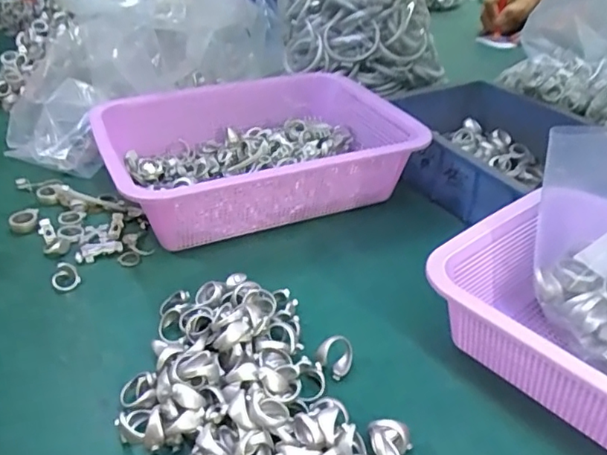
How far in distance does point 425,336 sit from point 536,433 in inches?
3.87

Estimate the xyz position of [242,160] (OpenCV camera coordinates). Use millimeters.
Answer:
(-64, -70, 583)

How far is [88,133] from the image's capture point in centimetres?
59.9

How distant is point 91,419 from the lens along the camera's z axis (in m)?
0.36

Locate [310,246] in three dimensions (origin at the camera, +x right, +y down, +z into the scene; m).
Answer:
(0.006, 0.018, 0.524)

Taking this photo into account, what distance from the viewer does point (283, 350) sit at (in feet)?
1.28

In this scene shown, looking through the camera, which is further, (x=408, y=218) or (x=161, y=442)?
(x=408, y=218)

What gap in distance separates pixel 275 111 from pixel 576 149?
0.40 meters

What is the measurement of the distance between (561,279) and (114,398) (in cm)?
33.5

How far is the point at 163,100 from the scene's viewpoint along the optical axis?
602mm

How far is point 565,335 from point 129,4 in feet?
1.79

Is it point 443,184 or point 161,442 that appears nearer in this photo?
point 161,442

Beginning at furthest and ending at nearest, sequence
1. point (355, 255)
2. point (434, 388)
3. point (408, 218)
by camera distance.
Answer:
point (408, 218), point (355, 255), point (434, 388)

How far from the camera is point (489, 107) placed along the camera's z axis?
69.8cm

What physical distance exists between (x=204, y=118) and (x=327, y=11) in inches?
9.66

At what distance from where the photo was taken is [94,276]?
473mm

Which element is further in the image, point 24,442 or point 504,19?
point 504,19

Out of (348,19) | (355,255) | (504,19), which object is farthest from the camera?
(504,19)

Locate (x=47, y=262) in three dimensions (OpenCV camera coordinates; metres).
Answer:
(-0.225, 0.030, 0.482)

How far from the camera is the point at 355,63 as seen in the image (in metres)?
0.73

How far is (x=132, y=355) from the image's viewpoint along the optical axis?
0.40 metres

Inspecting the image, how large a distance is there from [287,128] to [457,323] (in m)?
0.31

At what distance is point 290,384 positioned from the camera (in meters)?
0.36
